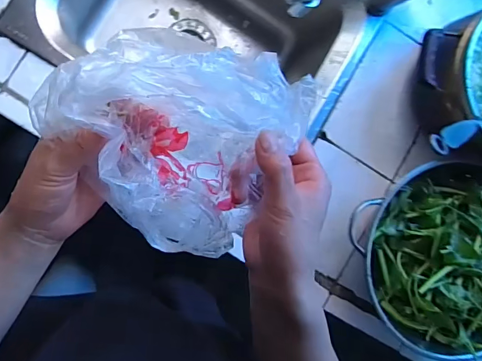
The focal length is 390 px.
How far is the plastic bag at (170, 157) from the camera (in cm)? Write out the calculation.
Endpoints: (36, 91), (244, 230)
Physical size ≈ 17.9 cm
Apparent size = √((244 - 36)² + (230 - 91)²) = 250 px
Depth = focal length · physical size / apparent size = 390 · 17.9 / 250 = 27.9 cm
